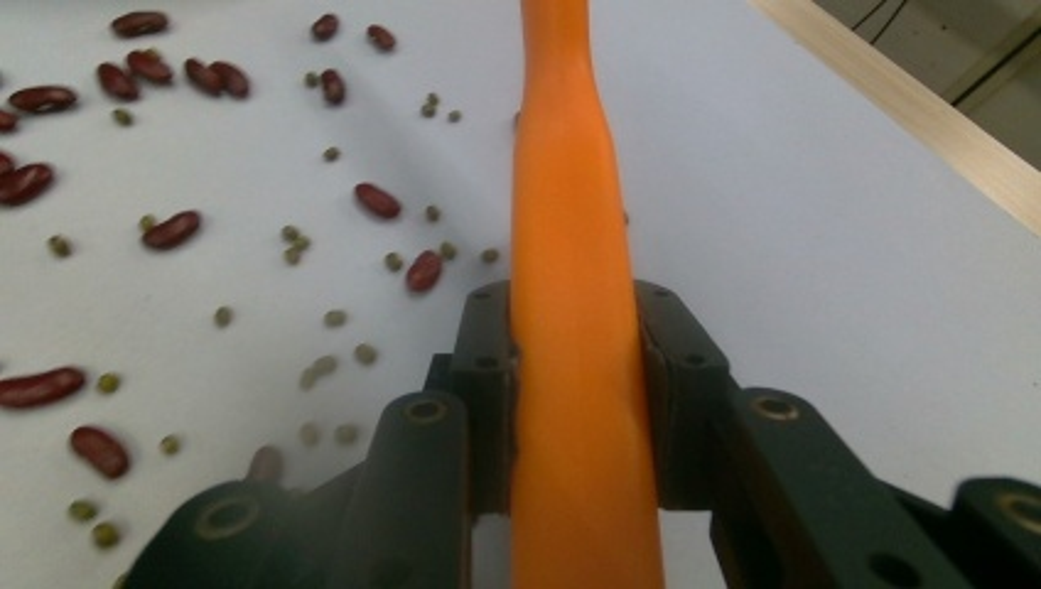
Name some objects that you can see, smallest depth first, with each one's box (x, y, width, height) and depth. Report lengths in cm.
red kidney bean: [69, 425, 61, 54], 11.8 cm
red kidney bean: [0, 366, 86, 44], 12.2 cm
red kidney bean: [246, 447, 39, 36], 12.6 cm
red kidney bean: [142, 211, 59, 39], 14.8 cm
red kidney bean: [7, 86, 72, 27], 15.9 cm
red kidney bean: [405, 250, 37, 42], 15.9 cm
red kidney bean: [354, 182, 46, 36], 16.6 cm
red kidney bean: [96, 61, 44, 40], 16.8 cm
red kidney bean: [125, 49, 49, 34], 17.4 cm
red kidney bean: [184, 59, 39, 37], 17.5 cm
red kidney bean: [209, 61, 41, 37], 17.9 cm
red kidney bean: [319, 69, 27, 37], 18.7 cm
red kidney bean: [312, 12, 27, 30], 20.3 cm
red kidney bean: [366, 25, 29, 27], 20.7 cm

